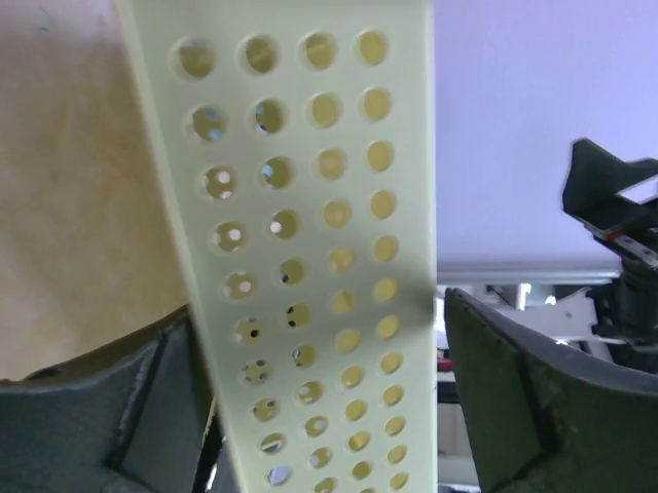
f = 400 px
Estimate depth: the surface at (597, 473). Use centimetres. About 6.5 cm.
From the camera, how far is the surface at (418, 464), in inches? 5.7 in from the camera.
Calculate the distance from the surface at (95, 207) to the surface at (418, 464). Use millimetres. Around 197 mm.
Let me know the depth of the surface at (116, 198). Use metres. The camera is 0.225 m from the surface at (116, 198).
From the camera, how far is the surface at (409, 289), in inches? The camera is 4.7 in from the surface at (409, 289).
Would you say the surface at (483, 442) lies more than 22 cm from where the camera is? Nope.
